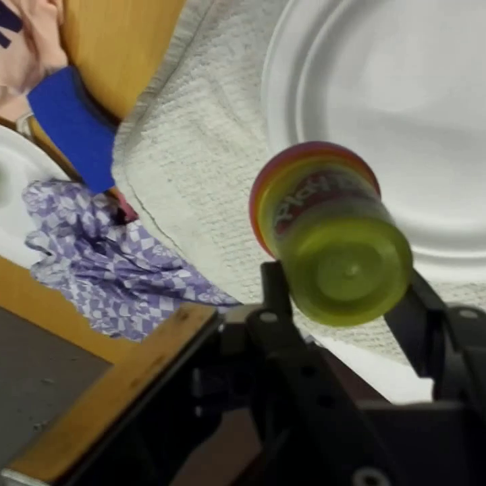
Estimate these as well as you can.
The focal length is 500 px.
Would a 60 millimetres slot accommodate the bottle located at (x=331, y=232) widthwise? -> yep
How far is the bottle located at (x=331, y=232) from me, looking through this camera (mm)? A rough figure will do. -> 135
